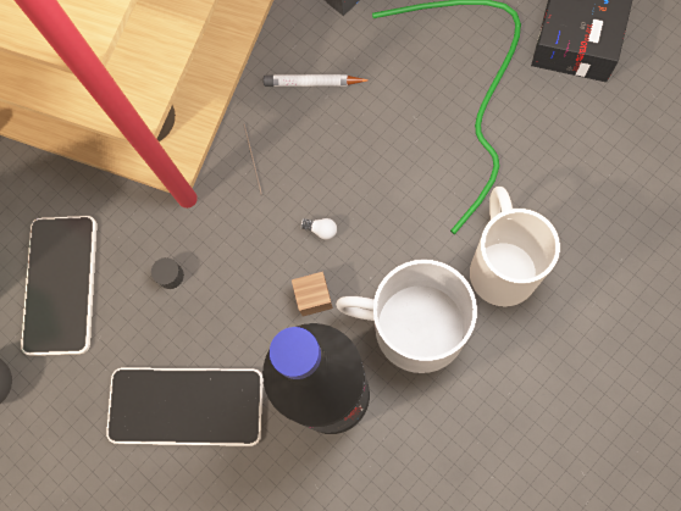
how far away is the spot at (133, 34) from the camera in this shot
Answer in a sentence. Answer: The depth at the spot at (133, 34) is 0.716 meters.
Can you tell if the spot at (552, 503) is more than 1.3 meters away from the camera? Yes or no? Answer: no
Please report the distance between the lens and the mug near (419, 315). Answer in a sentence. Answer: From where the picture was taken, the mug near (419, 315) is about 0.766 meters away.
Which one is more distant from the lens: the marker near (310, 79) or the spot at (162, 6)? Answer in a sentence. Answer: Comparing the marker near (310, 79) with the spot at (162, 6), the object at greater depth is the marker near (310, 79).
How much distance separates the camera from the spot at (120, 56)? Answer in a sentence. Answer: In camera coordinates, the spot at (120, 56) has a depth of 0.711 meters.
